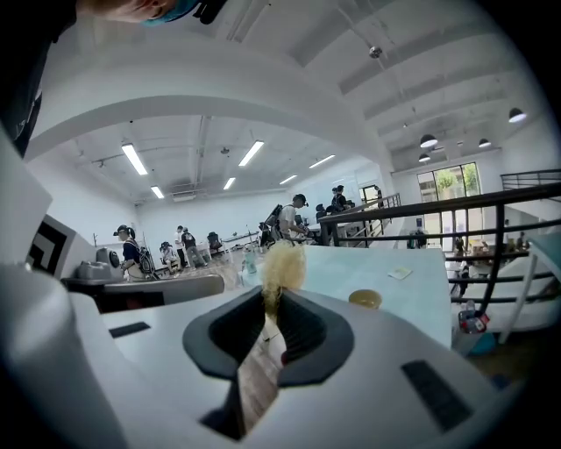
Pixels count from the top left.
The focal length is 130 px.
what is distance of the surface at 257,115 to the camera

1068 millimeters, roughly.

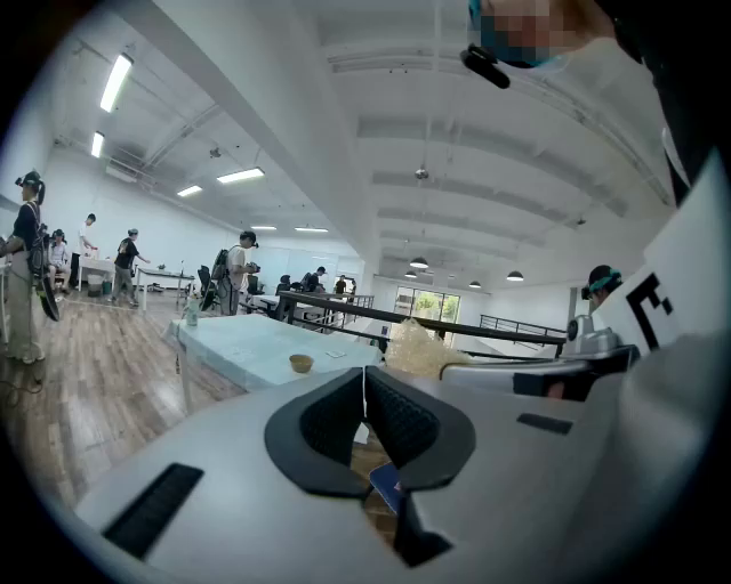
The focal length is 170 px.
what is distance of the surface at 462,194 to the camera

3121 millimeters, roughly.

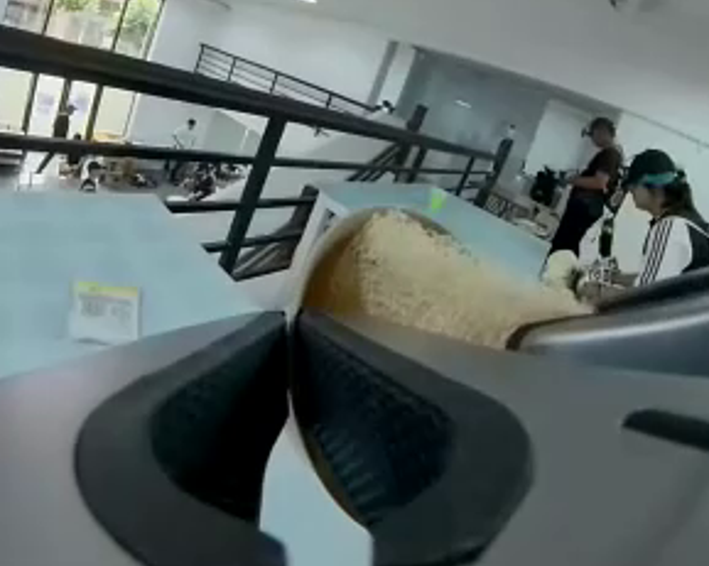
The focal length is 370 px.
what is distance of the surface at 352,3 to the camera

4590 millimeters, roughly.

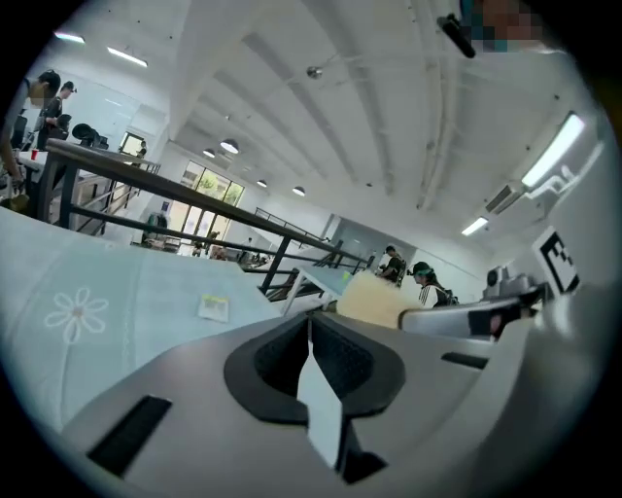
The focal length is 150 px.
what is distance of the surface at 376,146 to the camera

2894 millimeters, roughly.

